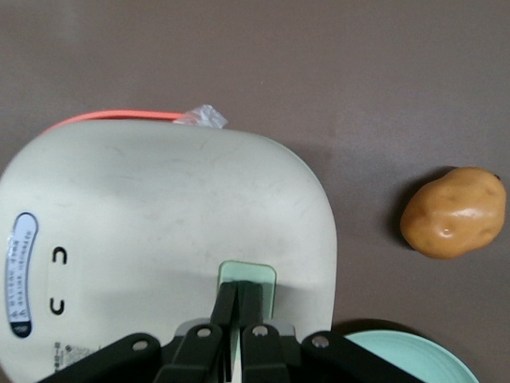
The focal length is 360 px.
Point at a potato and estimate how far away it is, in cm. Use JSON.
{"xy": [453, 212], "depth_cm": 28.4}
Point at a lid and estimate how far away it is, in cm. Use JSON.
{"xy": [152, 236], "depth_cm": 17.0}
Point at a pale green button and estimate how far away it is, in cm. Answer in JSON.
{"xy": [247, 273], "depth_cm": 16.7}
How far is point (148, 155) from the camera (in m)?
0.17
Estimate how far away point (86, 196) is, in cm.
17.4
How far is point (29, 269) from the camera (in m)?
0.18
